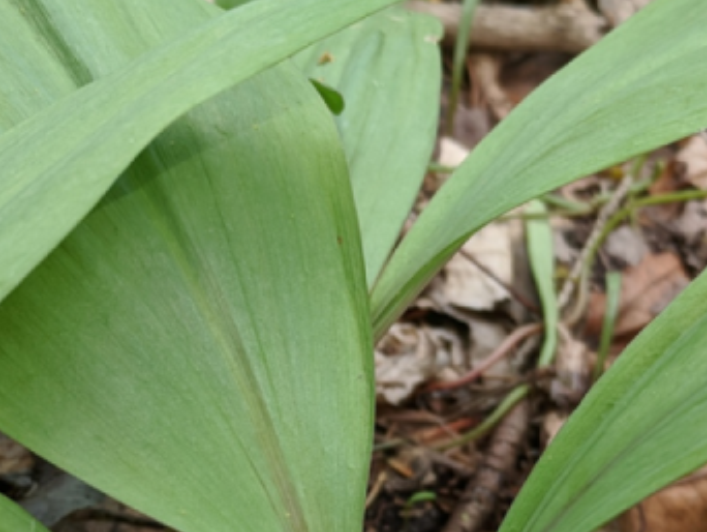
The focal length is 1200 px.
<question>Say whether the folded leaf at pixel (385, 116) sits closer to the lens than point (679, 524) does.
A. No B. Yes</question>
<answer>B</answer>
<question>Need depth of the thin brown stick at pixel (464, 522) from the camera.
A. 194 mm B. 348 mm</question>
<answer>B</answer>
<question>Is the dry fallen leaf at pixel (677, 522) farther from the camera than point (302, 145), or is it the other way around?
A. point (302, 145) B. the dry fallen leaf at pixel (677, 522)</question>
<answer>B</answer>
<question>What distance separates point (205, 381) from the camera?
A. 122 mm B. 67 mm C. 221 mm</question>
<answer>C</answer>
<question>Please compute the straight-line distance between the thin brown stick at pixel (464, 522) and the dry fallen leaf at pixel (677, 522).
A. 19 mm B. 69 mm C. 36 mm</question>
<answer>B</answer>
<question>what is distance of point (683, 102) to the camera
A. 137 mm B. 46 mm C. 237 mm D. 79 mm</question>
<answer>C</answer>
